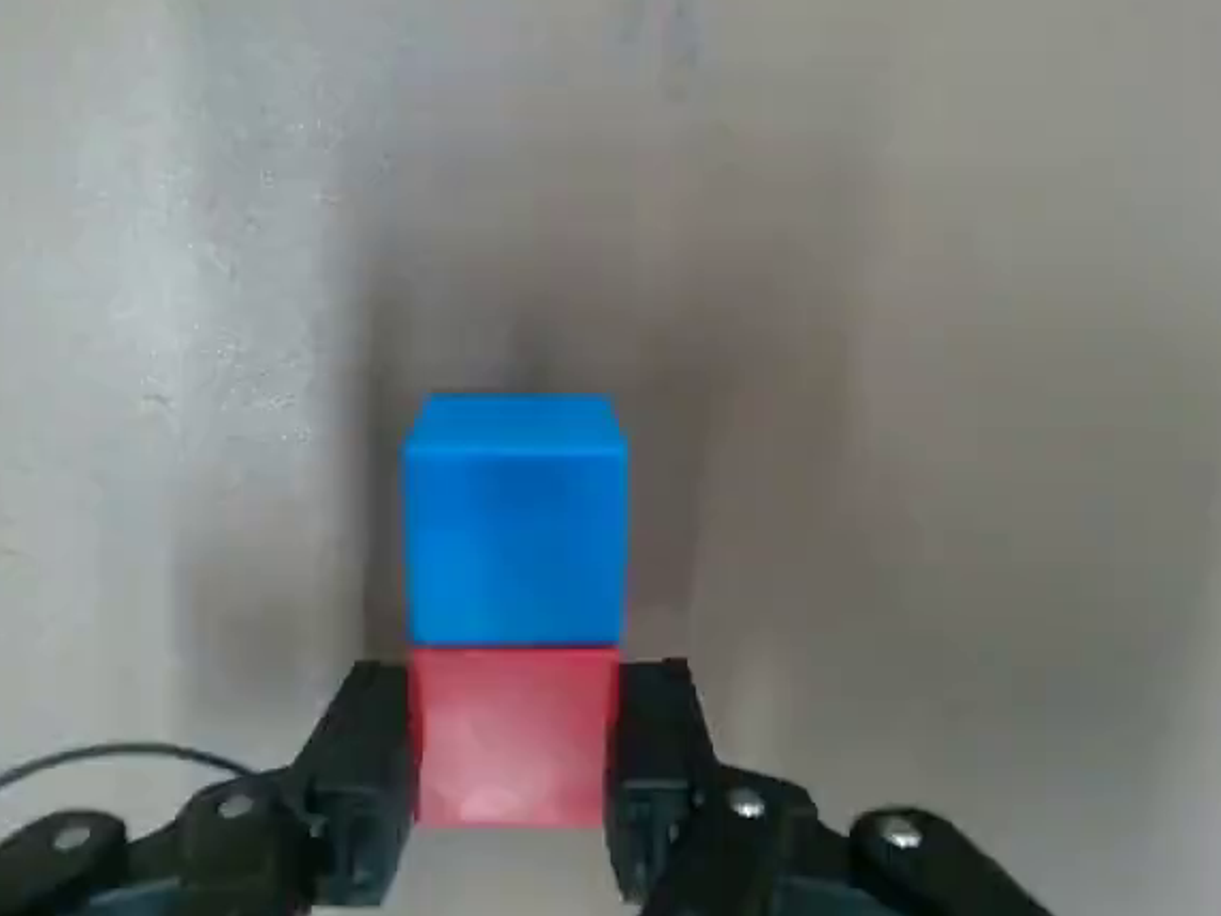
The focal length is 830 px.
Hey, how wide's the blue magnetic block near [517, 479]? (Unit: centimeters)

Just about 3.3 cm.

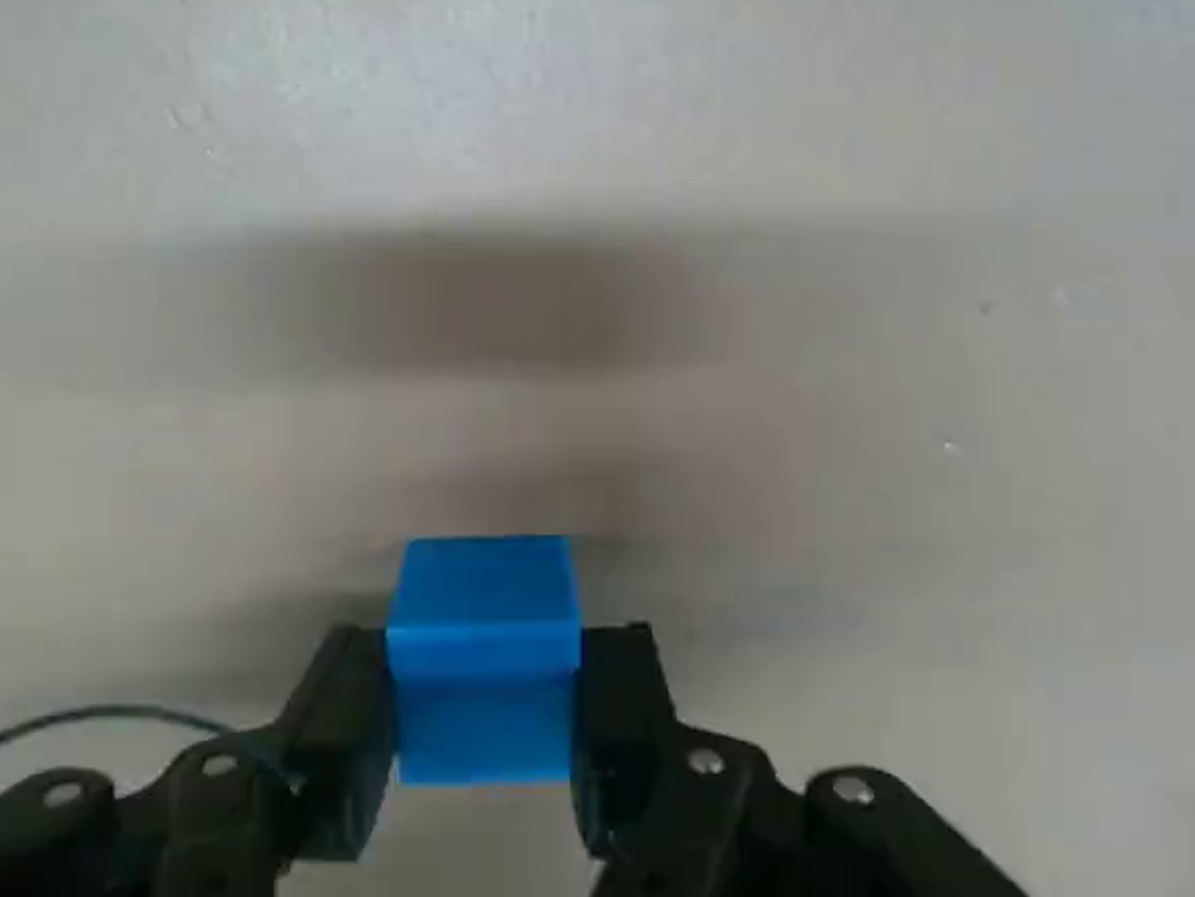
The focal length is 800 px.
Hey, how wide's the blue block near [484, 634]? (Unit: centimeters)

Just about 3.0 cm.

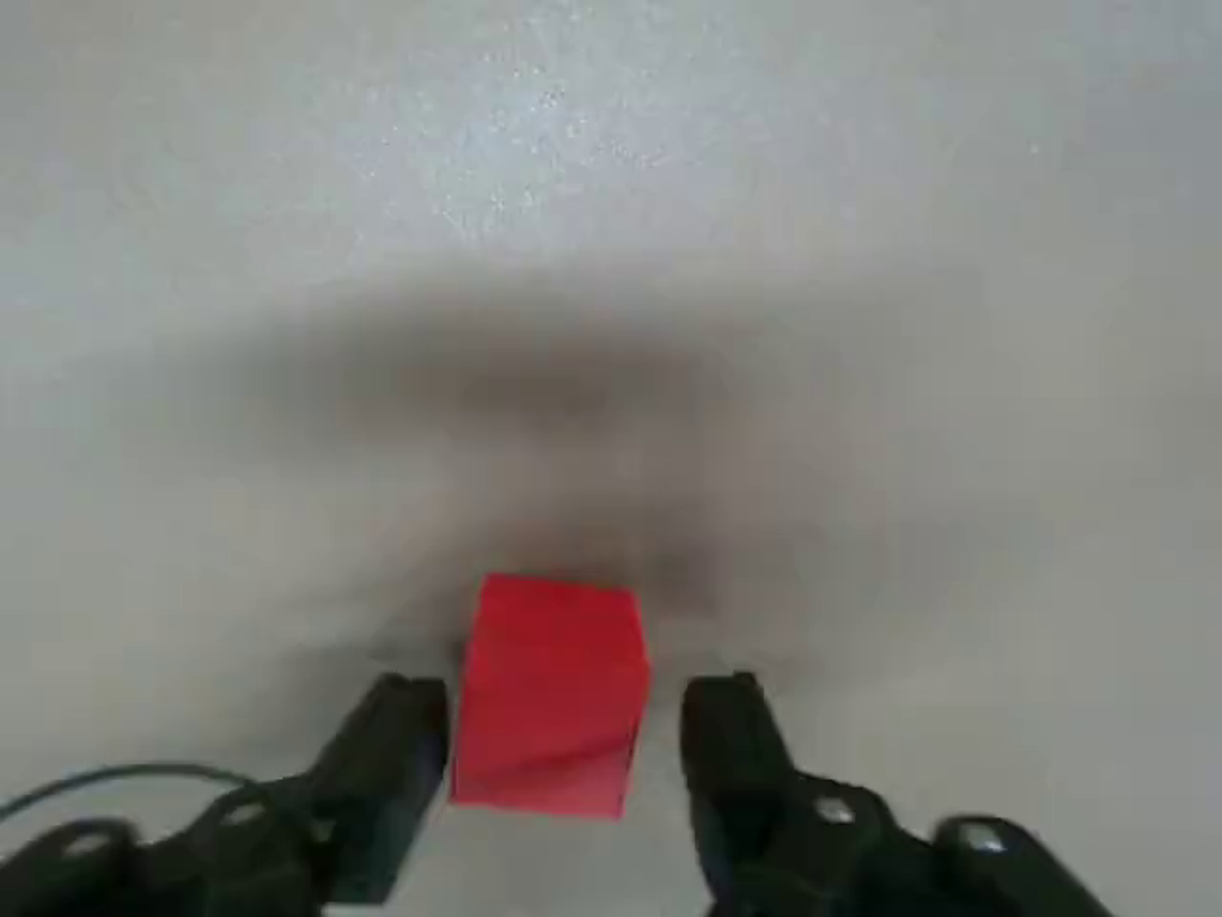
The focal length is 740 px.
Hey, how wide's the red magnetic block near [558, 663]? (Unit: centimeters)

Just about 3.3 cm.

